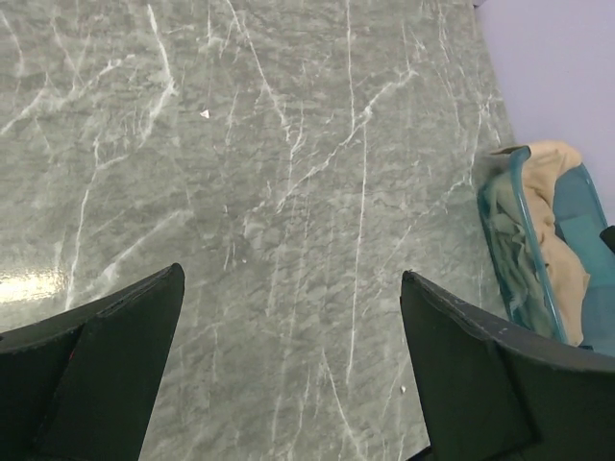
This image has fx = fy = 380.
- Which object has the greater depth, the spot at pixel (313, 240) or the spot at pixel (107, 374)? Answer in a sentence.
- The spot at pixel (313, 240), it's more distant.
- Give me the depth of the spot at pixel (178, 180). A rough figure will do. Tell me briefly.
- Roughly 36 centimetres.
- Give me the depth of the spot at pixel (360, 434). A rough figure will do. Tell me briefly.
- 40 centimetres.
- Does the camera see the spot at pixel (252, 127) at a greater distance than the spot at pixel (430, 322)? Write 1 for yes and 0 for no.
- 1
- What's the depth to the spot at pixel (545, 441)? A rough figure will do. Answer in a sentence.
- It's 6 centimetres away.
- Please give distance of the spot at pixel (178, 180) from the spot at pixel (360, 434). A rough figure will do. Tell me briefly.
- roughly 33 centimetres
